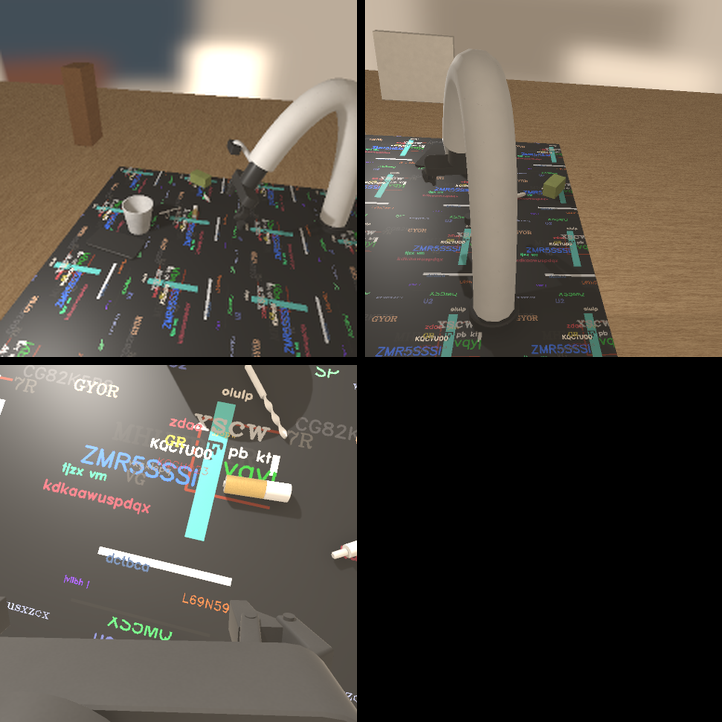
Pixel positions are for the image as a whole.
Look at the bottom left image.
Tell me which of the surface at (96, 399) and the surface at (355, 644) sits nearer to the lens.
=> surface at (355, 644)
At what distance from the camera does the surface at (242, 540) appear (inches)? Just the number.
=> 9.6
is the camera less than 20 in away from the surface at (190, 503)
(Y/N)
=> Y
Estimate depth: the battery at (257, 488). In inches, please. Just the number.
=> 9.3
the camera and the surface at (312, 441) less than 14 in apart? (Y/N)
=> Y
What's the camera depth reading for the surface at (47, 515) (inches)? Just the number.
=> 9.9
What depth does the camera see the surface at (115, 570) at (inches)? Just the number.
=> 9.6
